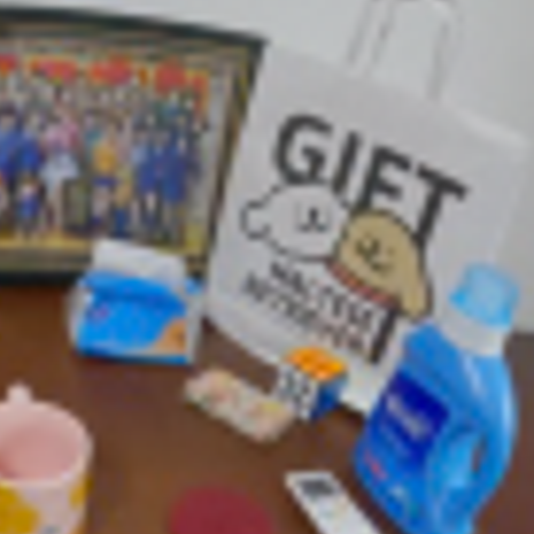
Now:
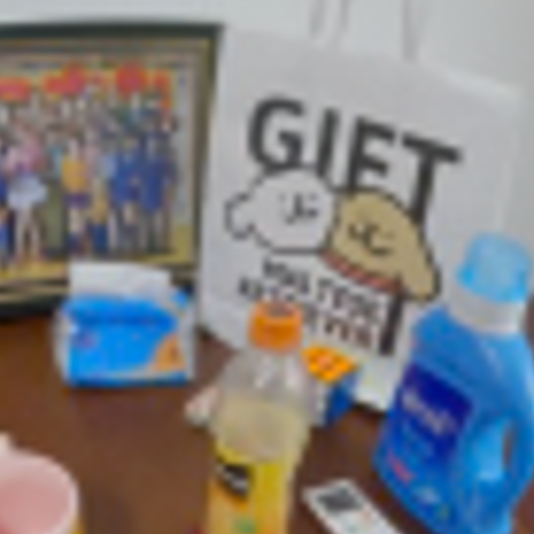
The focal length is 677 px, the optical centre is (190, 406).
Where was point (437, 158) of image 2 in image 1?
[445, 191]
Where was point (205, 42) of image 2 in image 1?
[245, 54]
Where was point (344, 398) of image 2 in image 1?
[330, 397]
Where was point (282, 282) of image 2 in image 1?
[286, 284]
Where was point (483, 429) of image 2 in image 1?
[457, 438]
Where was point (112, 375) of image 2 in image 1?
[118, 349]
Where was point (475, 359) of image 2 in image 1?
[457, 374]
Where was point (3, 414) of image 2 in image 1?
[14, 371]
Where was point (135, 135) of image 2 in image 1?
[167, 130]
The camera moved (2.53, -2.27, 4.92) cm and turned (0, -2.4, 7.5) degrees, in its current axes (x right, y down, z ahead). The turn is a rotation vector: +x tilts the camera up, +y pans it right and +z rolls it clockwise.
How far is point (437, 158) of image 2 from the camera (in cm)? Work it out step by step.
Match in image 1: (445, 191)
Lens distortion: too large to triangulate
Depth by eye ≈ 53.5 cm
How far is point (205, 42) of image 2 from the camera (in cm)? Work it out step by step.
Match in image 1: (245, 54)
Lens distortion: too large to triangulate
Depth by eye ≈ 72.3 cm
